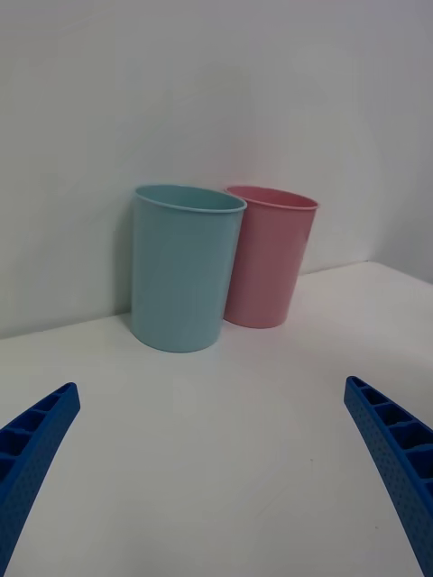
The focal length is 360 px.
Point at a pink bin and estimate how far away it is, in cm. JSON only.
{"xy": [266, 256], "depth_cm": 58.5}
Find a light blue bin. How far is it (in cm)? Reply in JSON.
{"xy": [183, 266], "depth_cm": 48.7}
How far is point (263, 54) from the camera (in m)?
0.584
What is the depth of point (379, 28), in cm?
70.8
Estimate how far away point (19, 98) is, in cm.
41.7
